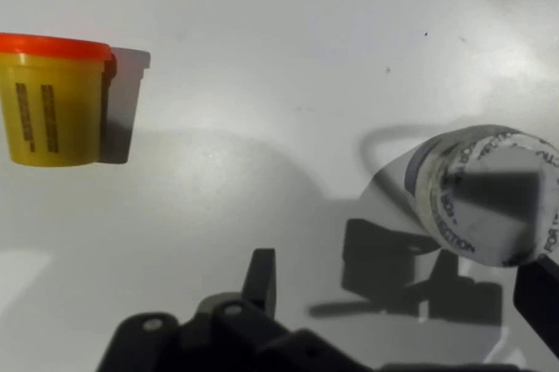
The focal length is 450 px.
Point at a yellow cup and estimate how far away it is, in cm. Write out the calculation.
Location: (48, 67)
Opposite edges: (36, 165), (47, 36)
Apparent size = √((47 − 36)² + (165 − 36)²) = 129 px
Physical size ≈ 5.6 cm
Depth = focal length × physical size / apparent size = 450 × 5.6 / 129 = 19.5 cm
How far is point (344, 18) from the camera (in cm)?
21.3
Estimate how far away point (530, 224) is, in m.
0.135
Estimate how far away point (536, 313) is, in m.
0.147
